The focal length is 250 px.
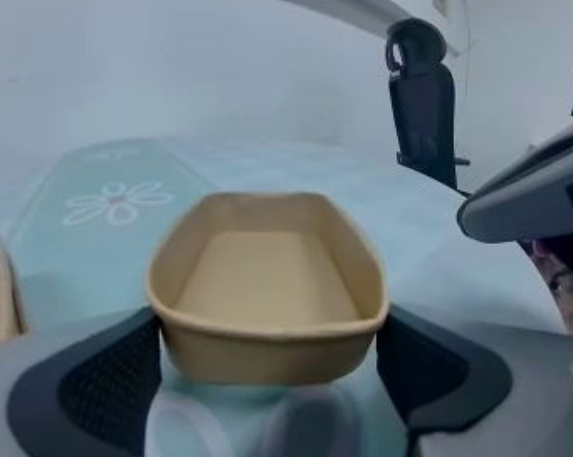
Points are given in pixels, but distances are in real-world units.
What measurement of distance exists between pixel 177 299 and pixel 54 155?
830 mm

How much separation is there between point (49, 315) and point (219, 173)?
1.100 ft

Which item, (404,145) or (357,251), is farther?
(404,145)

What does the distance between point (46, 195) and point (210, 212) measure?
36.0 cm

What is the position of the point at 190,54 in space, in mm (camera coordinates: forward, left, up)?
(717, 333, 600)

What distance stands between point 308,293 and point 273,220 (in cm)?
6.0

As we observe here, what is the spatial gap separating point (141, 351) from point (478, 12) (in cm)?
329.8

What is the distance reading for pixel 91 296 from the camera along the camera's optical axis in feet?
0.52

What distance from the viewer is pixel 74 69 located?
20.30 inches

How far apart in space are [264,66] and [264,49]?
7.2cm

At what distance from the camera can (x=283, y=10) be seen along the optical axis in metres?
0.85

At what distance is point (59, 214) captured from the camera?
0.26 m

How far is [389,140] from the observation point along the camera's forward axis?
1.71 m

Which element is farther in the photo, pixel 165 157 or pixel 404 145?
pixel 404 145

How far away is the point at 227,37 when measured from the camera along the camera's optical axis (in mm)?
767

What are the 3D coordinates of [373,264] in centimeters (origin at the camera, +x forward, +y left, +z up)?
(10.2, -3.5, -1.5)

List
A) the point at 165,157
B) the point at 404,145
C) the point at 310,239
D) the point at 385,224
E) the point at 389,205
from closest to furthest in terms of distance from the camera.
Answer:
the point at 310,239 → the point at 385,224 → the point at 389,205 → the point at 165,157 → the point at 404,145

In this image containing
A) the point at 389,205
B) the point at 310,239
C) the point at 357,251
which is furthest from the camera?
the point at 389,205

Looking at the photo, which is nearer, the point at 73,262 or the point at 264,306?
the point at 264,306

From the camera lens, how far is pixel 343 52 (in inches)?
45.24

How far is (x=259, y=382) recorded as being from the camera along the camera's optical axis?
8.4 cm

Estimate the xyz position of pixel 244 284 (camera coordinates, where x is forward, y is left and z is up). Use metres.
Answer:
(0.134, 0.022, -0.030)

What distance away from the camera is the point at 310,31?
0.97 metres
